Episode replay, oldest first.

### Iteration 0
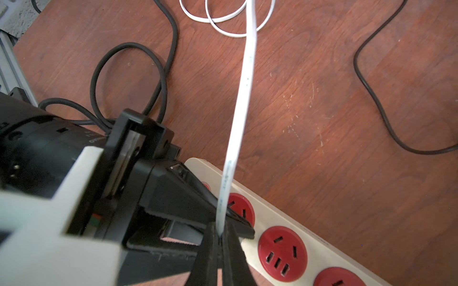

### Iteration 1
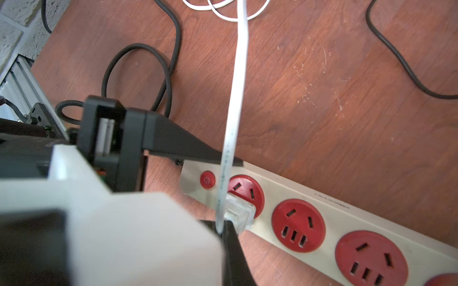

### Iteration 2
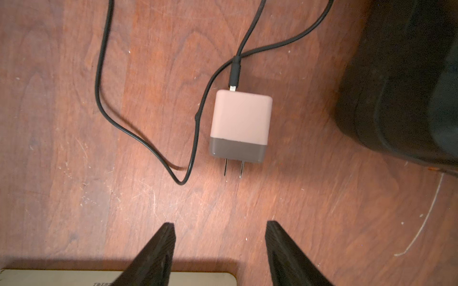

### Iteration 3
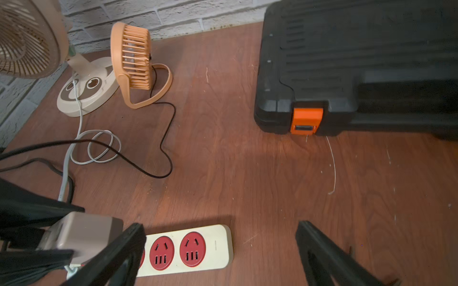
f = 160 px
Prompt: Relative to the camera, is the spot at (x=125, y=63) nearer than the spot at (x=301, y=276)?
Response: no

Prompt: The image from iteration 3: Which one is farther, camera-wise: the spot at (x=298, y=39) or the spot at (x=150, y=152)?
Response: spot at (x=150, y=152)

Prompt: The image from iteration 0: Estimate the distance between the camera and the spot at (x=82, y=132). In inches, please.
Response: 4.3

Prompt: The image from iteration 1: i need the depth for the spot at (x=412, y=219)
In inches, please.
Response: 4.8

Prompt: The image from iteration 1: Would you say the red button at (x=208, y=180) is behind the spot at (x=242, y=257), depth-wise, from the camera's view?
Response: yes

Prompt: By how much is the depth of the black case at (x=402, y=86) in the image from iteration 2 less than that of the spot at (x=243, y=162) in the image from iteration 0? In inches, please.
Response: 3.7

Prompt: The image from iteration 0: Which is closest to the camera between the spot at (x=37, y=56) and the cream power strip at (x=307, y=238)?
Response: cream power strip at (x=307, y=238)

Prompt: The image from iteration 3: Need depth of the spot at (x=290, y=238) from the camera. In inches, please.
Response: 8.8

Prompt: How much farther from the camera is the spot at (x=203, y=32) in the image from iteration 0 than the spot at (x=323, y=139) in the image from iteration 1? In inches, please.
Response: 2.7

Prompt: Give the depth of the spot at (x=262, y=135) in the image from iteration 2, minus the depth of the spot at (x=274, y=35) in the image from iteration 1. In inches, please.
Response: -2.6

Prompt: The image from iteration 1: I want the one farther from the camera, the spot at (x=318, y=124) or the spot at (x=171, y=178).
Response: spot at (x=171, y=178)

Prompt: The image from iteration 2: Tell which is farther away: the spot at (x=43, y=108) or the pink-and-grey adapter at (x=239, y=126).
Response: spot at (x=43, y=108)

